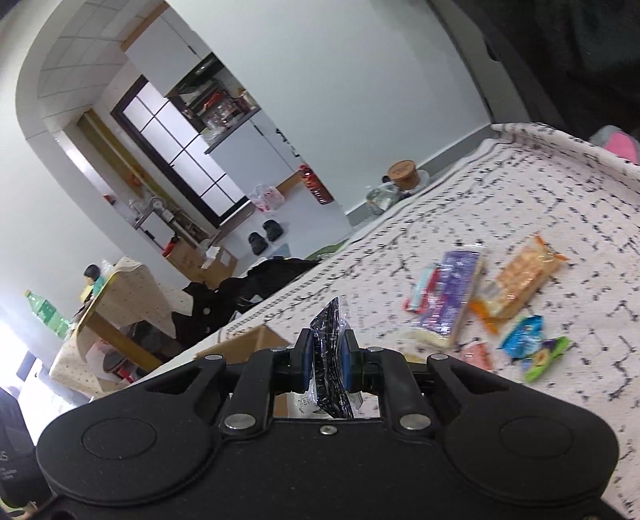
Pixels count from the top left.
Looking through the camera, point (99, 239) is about 136.6 cm away.
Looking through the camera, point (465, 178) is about 41.3 cm away.
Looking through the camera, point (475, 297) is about 28.3 cm away.
